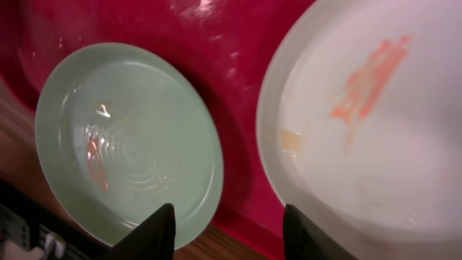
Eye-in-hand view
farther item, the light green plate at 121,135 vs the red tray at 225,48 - the light green plate
